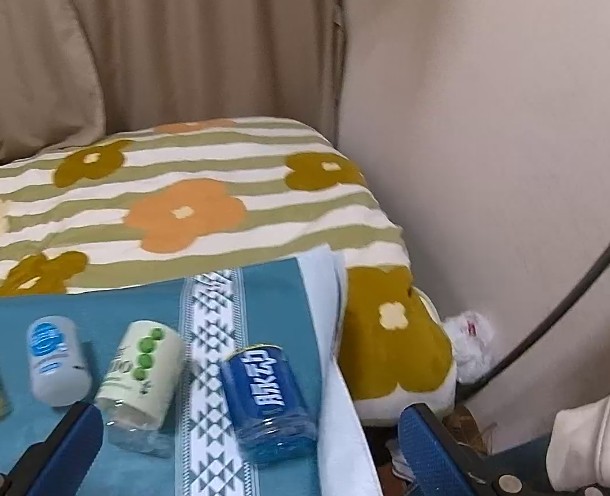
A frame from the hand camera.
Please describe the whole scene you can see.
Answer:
Several bottles or containers lie on a teal cloth, including a whitish one, one with a pale label and green dots, and one with a blue label. Behind them is a bed-like surface with a striped, flowered cover, next to a plain wall and brown curtains. Dark gripper parts show at the bottom of the view.
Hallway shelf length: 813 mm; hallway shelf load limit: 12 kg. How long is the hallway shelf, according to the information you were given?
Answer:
The hallway shelf is 813 mm long.
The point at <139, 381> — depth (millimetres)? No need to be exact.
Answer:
248
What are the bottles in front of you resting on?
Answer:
They are lying on a teal cloth with a white patterned stripe and a pale edge.
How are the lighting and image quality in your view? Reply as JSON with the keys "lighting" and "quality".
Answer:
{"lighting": "soft indoor light", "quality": "slightly soft, but the main objects are clear"}
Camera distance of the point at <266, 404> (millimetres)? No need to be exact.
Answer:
246
